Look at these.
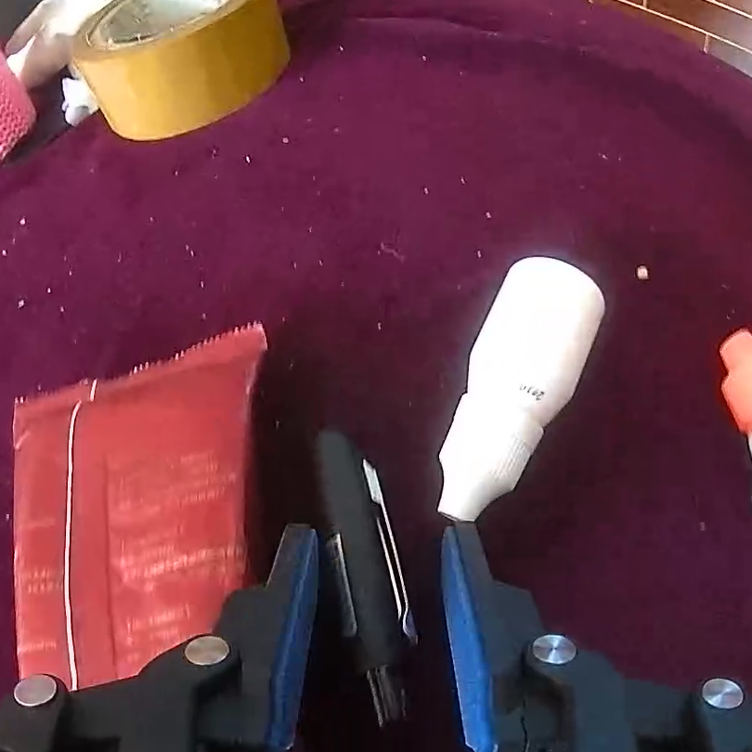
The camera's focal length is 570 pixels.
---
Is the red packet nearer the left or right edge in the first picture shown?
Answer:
left
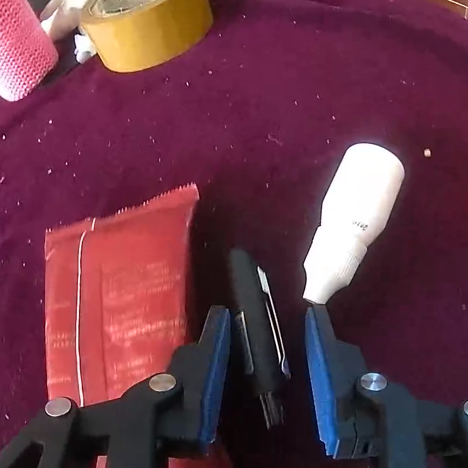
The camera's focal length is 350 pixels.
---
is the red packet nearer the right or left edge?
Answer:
left
